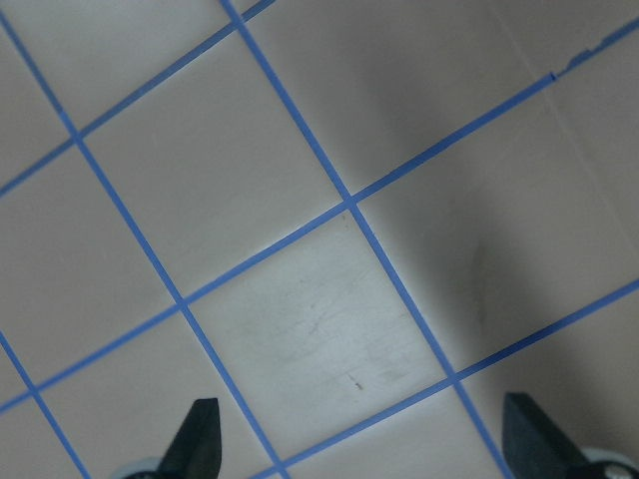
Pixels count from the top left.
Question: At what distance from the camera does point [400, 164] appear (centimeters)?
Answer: 51.8 centimeters.

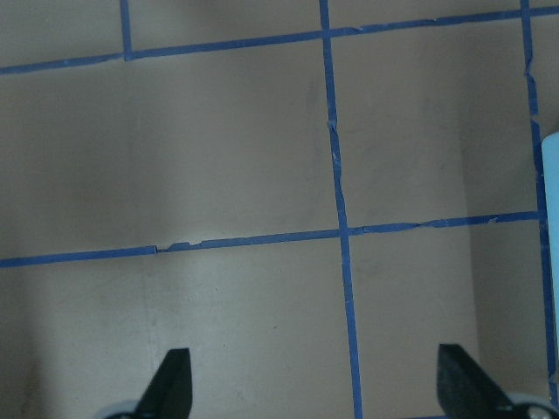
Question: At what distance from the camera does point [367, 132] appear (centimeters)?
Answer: 48.6 centimeters.

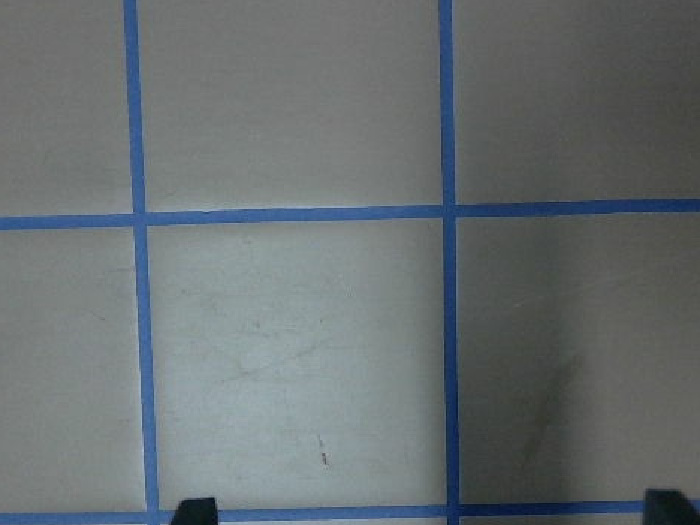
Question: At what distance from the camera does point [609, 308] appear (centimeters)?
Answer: 53.6 centimeters.

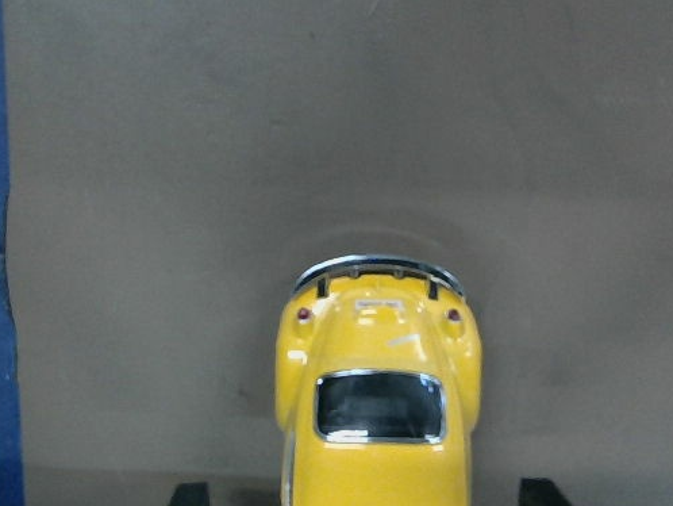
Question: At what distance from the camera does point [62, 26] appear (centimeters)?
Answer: 15.3 centimeters.

